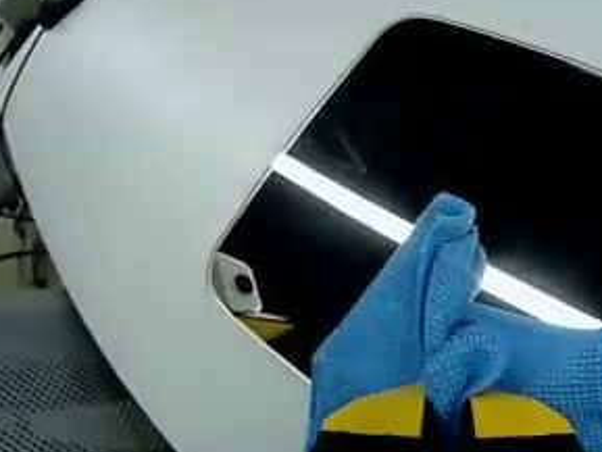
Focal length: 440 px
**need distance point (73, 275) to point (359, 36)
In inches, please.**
8.4 inches

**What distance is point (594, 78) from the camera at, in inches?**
5.5 inches

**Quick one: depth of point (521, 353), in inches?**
3.7 inches

